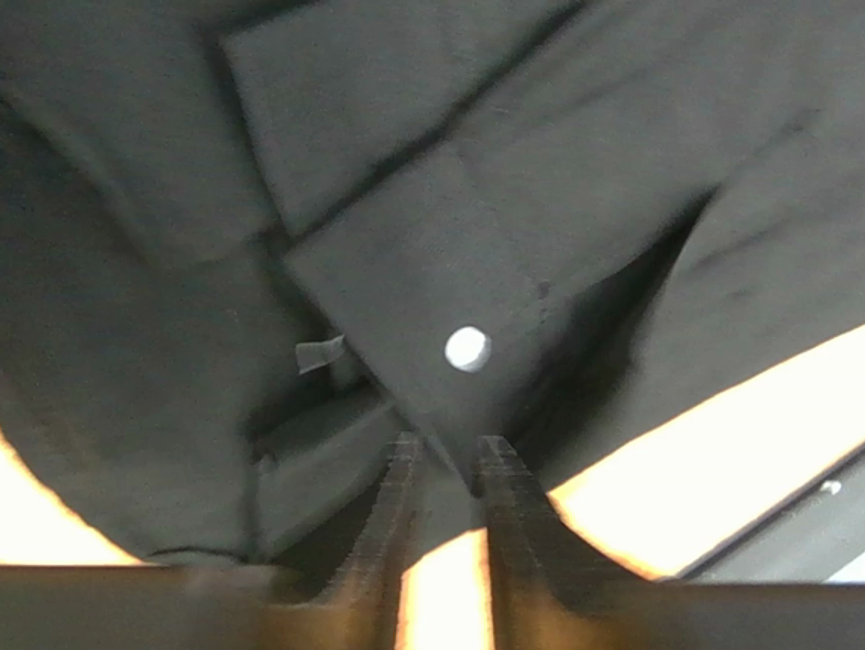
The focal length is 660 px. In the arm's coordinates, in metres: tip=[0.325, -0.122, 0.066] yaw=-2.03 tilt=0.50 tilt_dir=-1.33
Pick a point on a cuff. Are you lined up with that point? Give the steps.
Cuff: pixel (418, 290)
Going straight down, the gripper lands at: (381, 347)
Gap right in the image ≈ 0.012 m
Gap up in the image ≈ 0.015 m
Image right, in the arm's axes = (cos(yaw), sin(yaw)) = (cos(-2.03), sin(-2.03)) = (-0.443, -0.896)
Image up, in the arm's axes = (-sin(yaw), cos(yaw)) = (0.896, -0.443)
Move = gap right × image right + gap up × image up = 0.012 × (-0.443, -0.896) + 0.015 × (0.896, -0.443) = (0.008, -0.017) m
Target = tip + move = (0.325, -0.122) + (0.008, -0.017) = (0.333, -0.139) m
Length of the move = √(0.008² + (-0.017)²) = 0.019 m
Lined up (within 0.02 m)? 0.019 < 0.02, so yes
